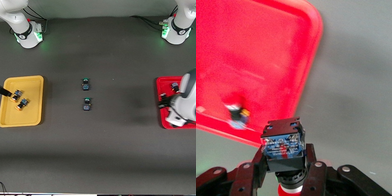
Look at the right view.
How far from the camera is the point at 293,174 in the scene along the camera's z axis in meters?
0.142

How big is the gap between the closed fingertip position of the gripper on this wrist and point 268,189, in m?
0.468

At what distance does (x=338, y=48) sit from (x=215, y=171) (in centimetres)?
24.5

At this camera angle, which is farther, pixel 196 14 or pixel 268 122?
pixel 196 14

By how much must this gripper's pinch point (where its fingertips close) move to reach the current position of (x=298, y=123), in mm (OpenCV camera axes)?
(11, -41, -22)

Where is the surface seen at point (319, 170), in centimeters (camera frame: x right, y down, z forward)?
(1.7, 5.0, 10.8)

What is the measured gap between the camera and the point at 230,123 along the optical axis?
37.0 centimetres

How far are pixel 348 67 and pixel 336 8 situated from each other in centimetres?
9.8

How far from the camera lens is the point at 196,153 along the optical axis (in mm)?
496

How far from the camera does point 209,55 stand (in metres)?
0.312

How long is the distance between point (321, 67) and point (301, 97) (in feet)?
0.250

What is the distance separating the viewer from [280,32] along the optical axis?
0.876 feet

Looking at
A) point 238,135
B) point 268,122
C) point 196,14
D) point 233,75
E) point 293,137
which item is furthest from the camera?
point 238,135

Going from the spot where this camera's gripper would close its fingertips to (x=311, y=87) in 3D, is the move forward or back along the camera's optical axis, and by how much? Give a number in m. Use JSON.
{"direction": "forward", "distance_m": 0.151}

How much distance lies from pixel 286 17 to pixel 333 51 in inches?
3.74

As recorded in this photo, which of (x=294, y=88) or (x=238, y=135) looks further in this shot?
(x=238, y=135)

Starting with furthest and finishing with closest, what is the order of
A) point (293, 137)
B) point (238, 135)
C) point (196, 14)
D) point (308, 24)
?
point (238, 135) → point (196, 14) → point (308, 24) → point (293, 137)

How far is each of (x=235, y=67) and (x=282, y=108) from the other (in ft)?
0.420

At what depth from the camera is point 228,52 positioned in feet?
0.990

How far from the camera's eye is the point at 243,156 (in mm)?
470

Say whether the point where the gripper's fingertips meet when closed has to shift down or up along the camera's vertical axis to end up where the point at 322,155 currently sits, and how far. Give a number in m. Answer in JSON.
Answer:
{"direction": "down", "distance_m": 0.088}

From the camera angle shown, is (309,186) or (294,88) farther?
(294,88)

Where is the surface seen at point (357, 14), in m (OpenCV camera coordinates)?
(0.095, -0.126, 0.237)

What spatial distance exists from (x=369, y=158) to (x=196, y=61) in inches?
17.95

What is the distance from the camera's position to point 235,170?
120 millimetres

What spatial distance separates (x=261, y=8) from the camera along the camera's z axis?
0.253 meters

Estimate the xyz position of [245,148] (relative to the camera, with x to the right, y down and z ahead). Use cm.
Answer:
(-13.7, 14.3, 44.7)
